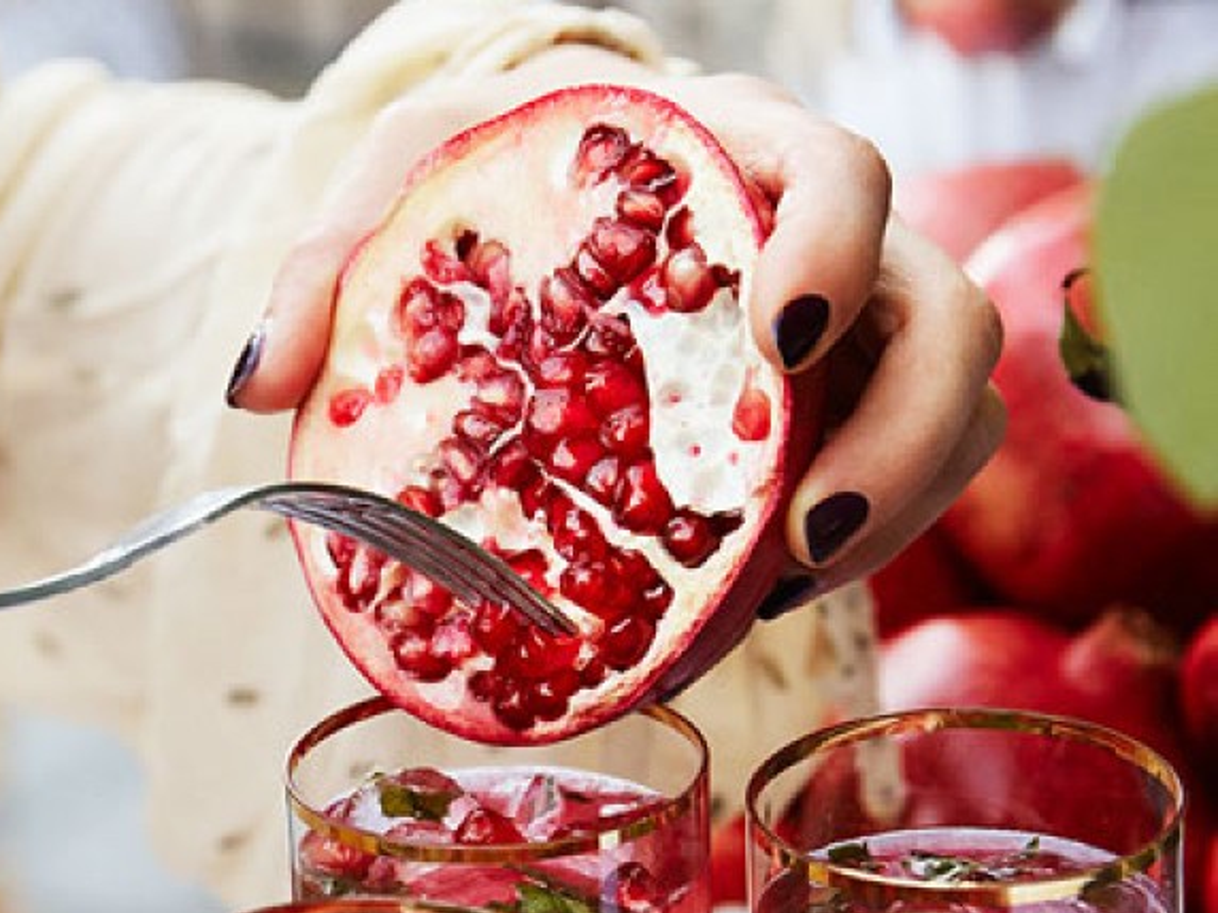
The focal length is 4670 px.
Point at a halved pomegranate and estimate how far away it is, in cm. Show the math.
Position in the image: (554, 413)
Opposite edges: (522, 733), (593, 88)
Size in the image = √((593 - 522)² + (733 - 88)²) = 649 px
Actual size ≈ 9.8 cm
Distance from the camera = focal length · actual size / size in the image = 4670 · 9.8 / 649 = 70.5 cm
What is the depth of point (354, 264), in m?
0.722
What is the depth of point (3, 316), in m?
0.938
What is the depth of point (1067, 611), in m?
0.946
